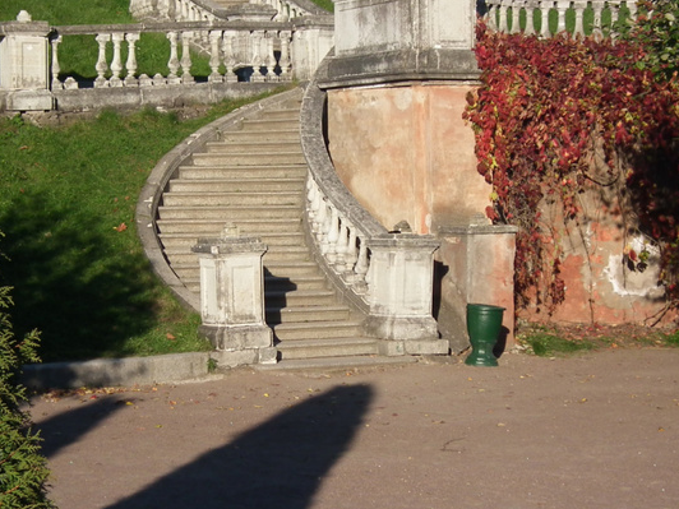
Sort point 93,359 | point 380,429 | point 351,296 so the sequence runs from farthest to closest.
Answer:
point 351,296
point 93,359
point 380,429

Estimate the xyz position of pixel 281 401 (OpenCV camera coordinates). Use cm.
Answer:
(-51, 129, 990)

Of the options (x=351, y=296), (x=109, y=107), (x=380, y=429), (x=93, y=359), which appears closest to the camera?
(x=380, y=429)

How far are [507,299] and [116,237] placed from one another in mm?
4491

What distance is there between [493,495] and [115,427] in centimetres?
322

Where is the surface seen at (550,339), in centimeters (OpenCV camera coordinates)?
(249, 101, 1326)

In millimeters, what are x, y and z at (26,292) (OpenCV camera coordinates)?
(-3230, 394, 11507)

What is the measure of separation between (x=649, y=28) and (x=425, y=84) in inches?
103

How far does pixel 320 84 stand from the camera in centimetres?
1462

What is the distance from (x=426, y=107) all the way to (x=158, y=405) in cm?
535

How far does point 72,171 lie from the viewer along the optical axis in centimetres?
1393

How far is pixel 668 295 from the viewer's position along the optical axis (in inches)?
569

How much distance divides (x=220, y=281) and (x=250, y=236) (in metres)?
0.55

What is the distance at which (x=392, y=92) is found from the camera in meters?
13.5

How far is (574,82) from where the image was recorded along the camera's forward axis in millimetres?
13742

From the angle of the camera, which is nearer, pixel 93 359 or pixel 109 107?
pixel 93 359

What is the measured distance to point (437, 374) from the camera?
37.4 feet

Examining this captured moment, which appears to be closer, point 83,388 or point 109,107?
point 83,388

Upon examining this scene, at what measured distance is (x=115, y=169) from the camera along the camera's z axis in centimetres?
1420

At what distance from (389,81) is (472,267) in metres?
2.55

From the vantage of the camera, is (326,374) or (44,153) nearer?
(326,374)

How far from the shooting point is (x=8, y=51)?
14828 mm

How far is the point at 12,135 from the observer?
14.5 m
